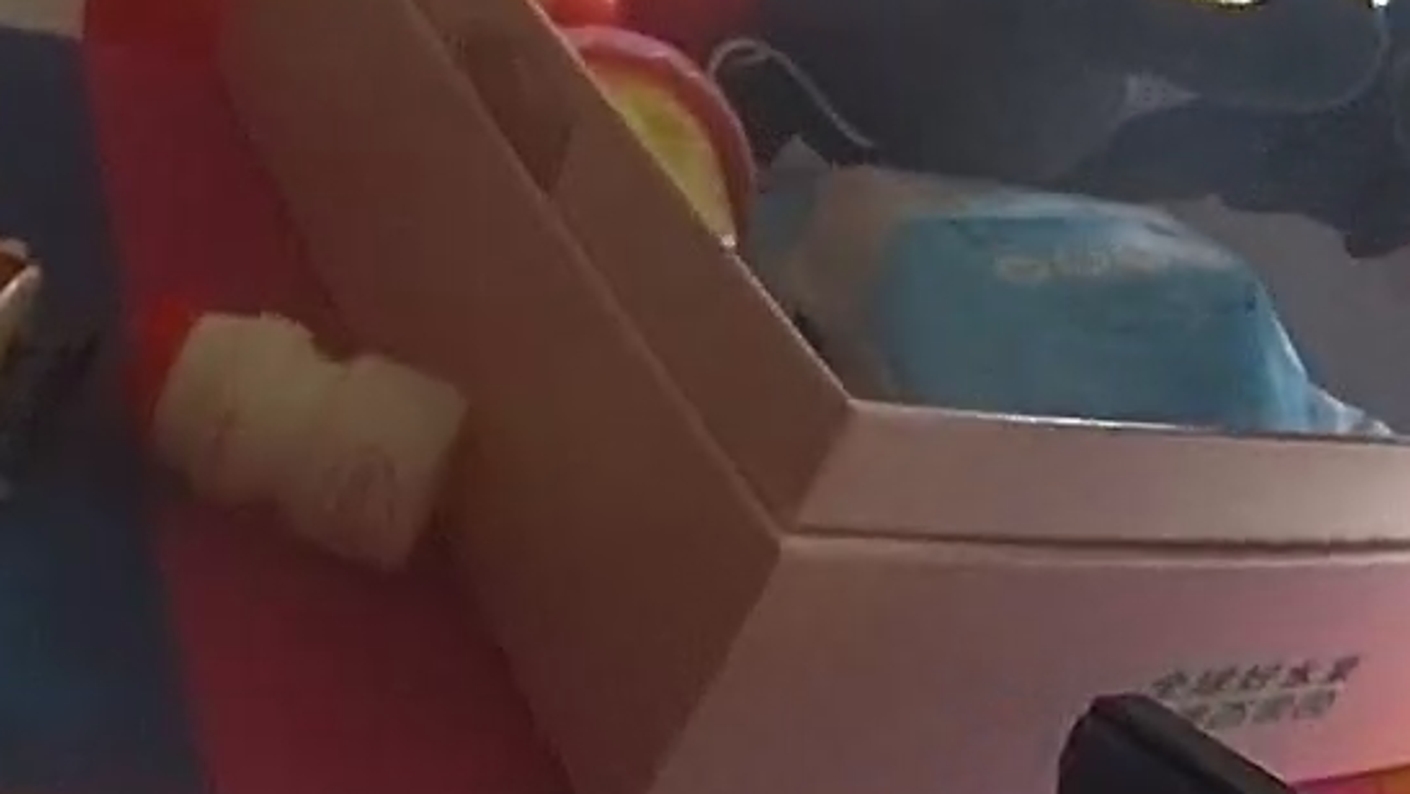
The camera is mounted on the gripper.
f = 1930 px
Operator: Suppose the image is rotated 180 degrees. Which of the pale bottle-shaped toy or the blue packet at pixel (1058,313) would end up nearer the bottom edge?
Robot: The blue packet
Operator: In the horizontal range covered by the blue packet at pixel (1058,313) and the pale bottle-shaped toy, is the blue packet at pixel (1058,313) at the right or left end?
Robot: Right
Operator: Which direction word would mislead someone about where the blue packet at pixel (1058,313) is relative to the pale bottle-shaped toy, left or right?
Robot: Left
